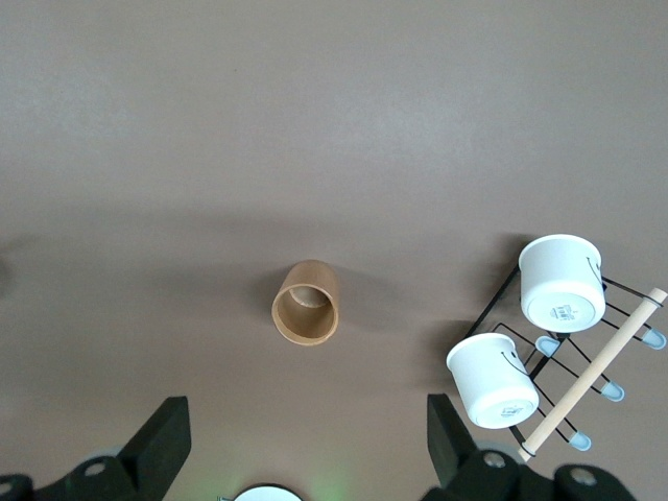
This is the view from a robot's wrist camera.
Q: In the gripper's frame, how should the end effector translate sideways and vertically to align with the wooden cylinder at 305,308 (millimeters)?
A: Left: 30 millimetres / down: 70 millimetres.
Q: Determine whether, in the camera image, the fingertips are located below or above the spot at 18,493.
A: Above.
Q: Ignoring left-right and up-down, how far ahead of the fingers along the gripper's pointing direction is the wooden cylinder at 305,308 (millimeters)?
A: ~417 millimetres.
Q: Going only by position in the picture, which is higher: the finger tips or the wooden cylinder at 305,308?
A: The wooden cylinder at 305,308.
